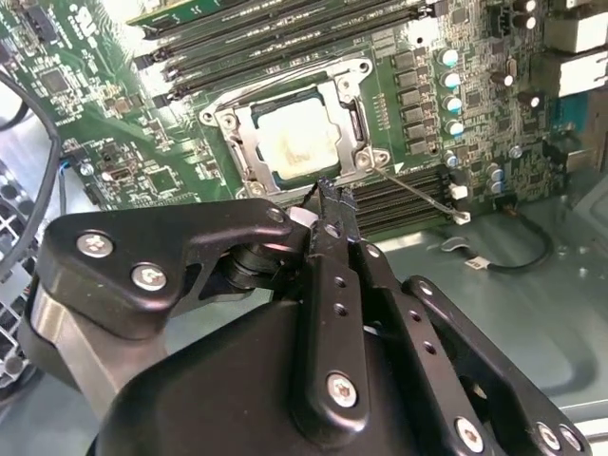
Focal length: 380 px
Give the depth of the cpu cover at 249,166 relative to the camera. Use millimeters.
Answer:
233
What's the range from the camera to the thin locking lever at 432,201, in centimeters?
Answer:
24.8
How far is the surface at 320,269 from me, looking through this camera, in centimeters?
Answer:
9.4
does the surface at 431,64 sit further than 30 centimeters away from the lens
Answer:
Nope
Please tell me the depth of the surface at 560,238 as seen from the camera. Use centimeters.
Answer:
21.7
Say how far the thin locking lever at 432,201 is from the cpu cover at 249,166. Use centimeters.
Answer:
12.1
